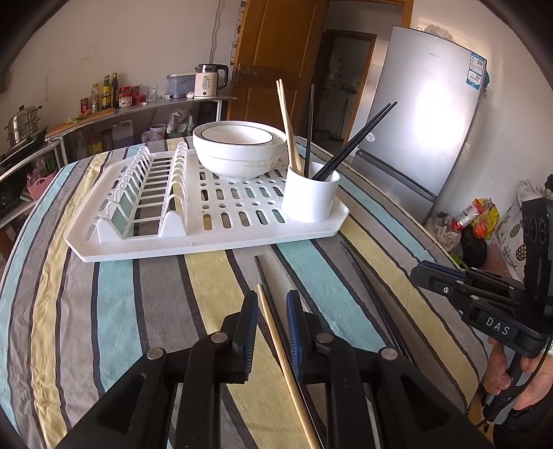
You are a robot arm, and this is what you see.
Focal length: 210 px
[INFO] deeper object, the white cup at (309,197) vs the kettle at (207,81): the kettle
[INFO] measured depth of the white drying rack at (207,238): 22.3 cm
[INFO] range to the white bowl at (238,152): 26.4 cm
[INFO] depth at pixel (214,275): 20.2 cm
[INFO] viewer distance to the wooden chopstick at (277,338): 16.2 cm
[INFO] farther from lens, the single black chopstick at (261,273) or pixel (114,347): the single black chopstick at (261,273)
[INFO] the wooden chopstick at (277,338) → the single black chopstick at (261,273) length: 7.1 cm
